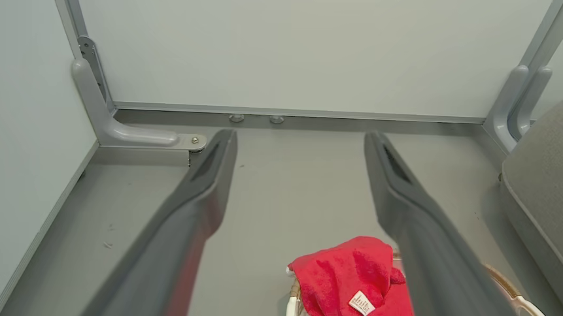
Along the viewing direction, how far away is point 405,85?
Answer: Estimated at 77.3 cm.
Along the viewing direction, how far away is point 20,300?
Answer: Estimated at 52.1 cm.
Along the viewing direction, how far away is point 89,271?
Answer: Estimated at 56.7 cm.
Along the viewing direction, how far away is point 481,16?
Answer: Estimated at 66.1 cm.
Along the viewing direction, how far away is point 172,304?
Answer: Estimated at 6.7 cm.
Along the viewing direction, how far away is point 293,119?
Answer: Estimated at 93.8 cm.
